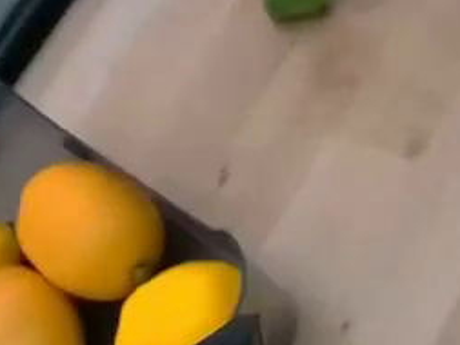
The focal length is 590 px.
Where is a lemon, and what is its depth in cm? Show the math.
Pixel: (75, 282)
Edge pixels: (18, 208), (161, 255)
Apparent span = √((161 - 18)² + (255 - 208)²) = 151 px
Actual span ≈ 6.8 cm
Depth = focal length × actual span / apparent span = 590 × 6.8 / 151 = 26.6 cm
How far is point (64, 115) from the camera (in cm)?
34.2
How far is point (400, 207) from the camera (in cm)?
27.2
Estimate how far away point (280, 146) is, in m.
0.299
